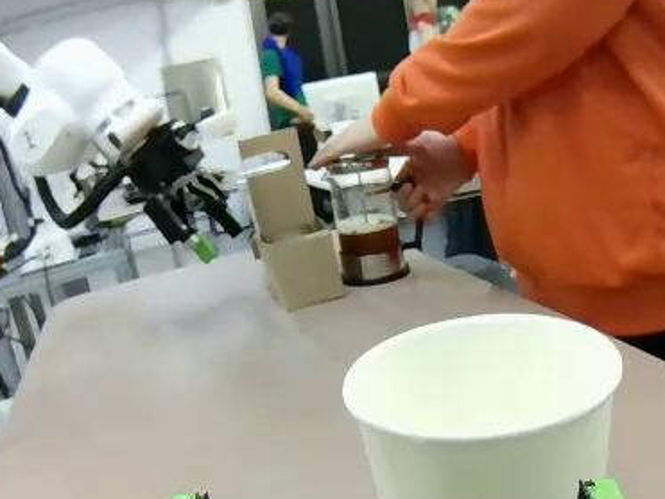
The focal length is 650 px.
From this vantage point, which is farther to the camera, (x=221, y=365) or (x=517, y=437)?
(x=221, y=365)

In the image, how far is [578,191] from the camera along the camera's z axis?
64.8 cm

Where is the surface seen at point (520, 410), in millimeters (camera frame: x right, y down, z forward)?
(71, 60, 235)

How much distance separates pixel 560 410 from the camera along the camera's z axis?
0.218m

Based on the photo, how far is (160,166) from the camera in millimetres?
775

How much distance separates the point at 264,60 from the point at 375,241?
4.041 m

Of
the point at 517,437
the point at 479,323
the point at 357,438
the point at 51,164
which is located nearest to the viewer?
the point at 517,437

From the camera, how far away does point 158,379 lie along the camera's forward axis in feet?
2.243

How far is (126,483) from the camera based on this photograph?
479mm

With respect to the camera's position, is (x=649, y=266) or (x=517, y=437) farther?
(x=649, y=266)

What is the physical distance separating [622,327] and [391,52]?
6.637m

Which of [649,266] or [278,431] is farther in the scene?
[649,266]

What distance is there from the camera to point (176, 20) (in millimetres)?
6277

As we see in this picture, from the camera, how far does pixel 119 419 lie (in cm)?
60.2

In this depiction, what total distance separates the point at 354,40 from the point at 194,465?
673.8 cm

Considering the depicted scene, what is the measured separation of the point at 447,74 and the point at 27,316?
2325mm

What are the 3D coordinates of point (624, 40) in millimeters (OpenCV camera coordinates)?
(285, -215, 585)

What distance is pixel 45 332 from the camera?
0.949 meters

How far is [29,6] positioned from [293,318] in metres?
5.882

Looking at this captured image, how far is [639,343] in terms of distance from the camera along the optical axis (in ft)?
2.173

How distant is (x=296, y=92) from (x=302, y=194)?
3979 millimetres

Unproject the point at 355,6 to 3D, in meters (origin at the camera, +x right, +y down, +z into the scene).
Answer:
(0.231, -2.623, 6.718)

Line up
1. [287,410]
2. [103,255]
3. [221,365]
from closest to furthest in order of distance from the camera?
[287,410] < [221,365] < [103,255]
